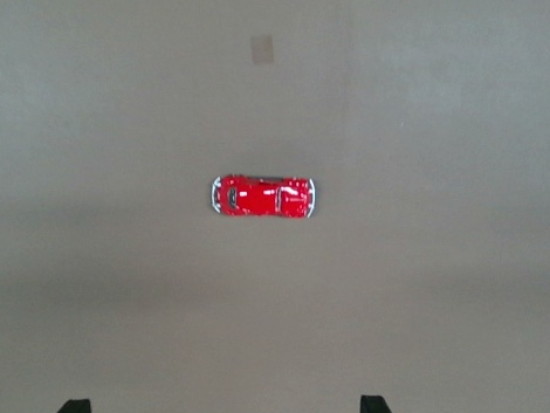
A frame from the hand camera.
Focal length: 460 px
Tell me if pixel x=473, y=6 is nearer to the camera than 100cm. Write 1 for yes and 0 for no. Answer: 1
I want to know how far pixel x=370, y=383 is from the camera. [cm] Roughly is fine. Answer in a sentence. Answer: The distance from the camera to pixel x=370, y=383 is 58cm.
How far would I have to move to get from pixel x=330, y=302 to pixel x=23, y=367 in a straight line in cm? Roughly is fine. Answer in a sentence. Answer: In the real scene, pixel x=330, y=302 and pixel x=23, y=367 are separated by 40cm, point to point.
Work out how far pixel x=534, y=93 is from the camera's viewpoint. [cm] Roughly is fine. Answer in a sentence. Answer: The picture puts pixel x=534, y=93 at a depth of 53cm.
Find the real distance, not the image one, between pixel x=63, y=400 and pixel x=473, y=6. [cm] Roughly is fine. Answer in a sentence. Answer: Measured point to point, pixel x=63, y=400 and pixel x=473, y=6 are 68cm apart.
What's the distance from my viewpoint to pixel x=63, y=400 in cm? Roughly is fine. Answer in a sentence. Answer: Along the camera's viewing axis, pixel x=63, y=400 is 57cm out.
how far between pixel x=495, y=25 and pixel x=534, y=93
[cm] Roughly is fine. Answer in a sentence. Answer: Measured point to point, pixel x=495, y=25 and pixel x=534, y=93 are 9cm apart.
